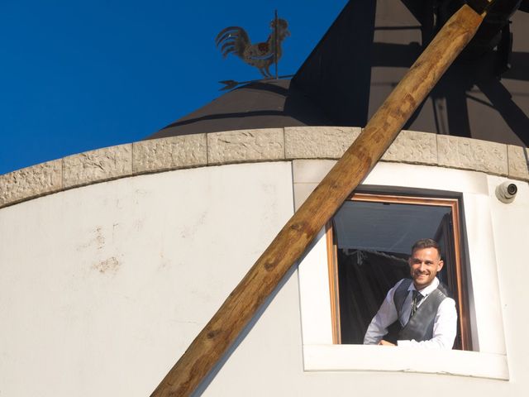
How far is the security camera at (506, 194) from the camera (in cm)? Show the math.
Edge pixels: (495, 192), (517, 192)
Physical span ~ 25.6 cm
Span in the image = 517 - 495 = 22 px
Focal length ~ 1100 px
Depth = focal length * physical span / span in the image = 1100 * 25.6 / 22 = 1280.0 cm
